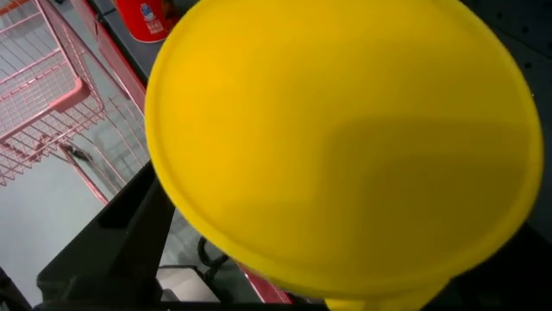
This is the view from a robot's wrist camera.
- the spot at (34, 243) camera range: 125.9 centimetres
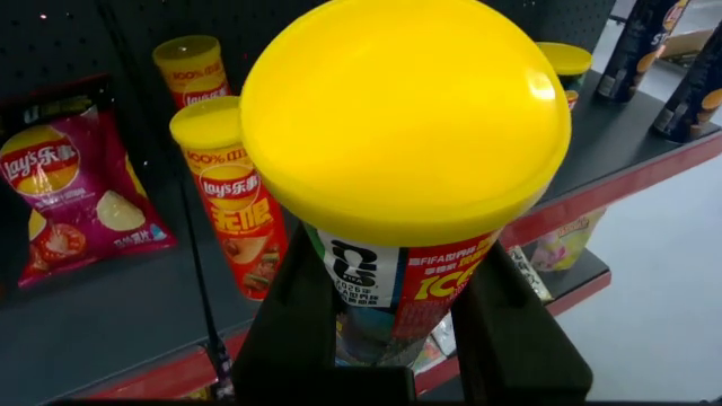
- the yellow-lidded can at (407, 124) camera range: 5.9 centimetres
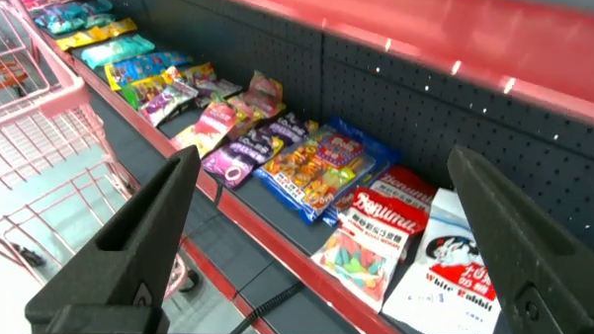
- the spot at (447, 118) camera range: 56.1 centimetres
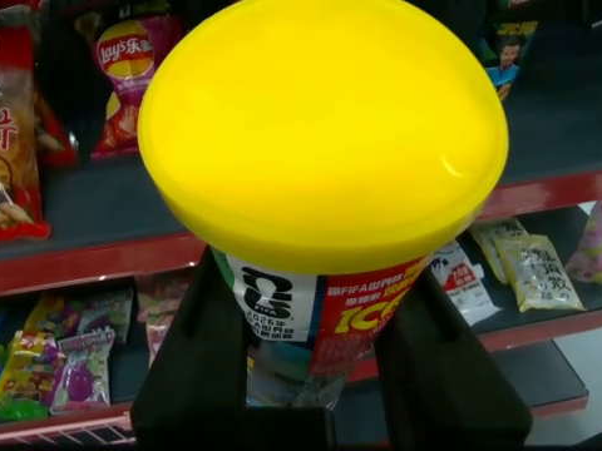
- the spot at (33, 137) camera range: 48.2 centimetres
